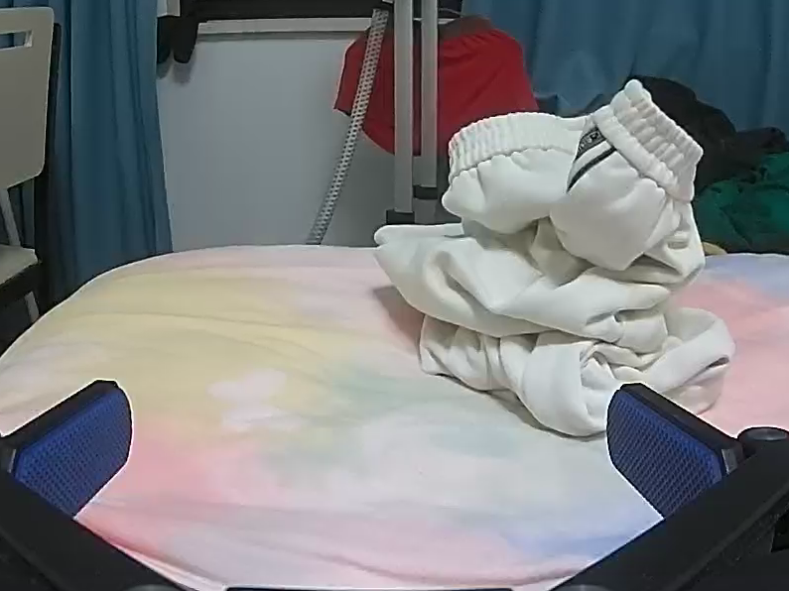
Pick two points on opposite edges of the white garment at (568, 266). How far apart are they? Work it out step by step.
Real span ~ 23.1 cm
Opposite edges: (408, 301), (699, 238)
Span in pixels = sqrt((699 - 408)**2 + (301 - 238)**2) = 298 px
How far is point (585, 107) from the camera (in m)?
1.669
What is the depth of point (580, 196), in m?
0.489
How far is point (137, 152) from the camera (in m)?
1.851
